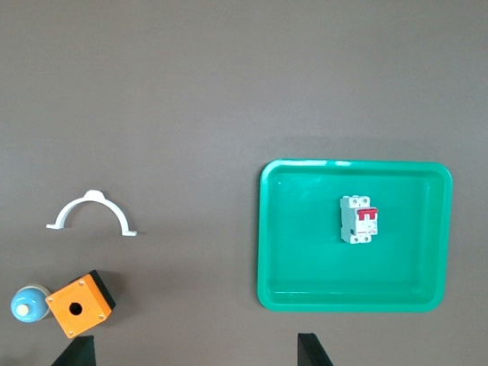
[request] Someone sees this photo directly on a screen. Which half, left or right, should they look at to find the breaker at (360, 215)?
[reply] Right.
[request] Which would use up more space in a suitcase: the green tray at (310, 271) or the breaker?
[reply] The green tray.
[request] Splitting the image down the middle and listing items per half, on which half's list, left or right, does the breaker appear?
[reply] Right.
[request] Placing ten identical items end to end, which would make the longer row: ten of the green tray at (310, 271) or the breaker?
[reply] The green tray.
